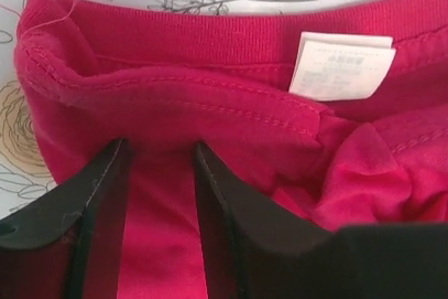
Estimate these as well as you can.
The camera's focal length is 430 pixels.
Which side edge of the image, right or left, would the fabric at pixel (426, 150) reach first if pushed sideways along the shortest route out?
right

Pushed sideways the long way to the frame's border, which border does the fabric at pixel (426, 150) hit, left or right?
left

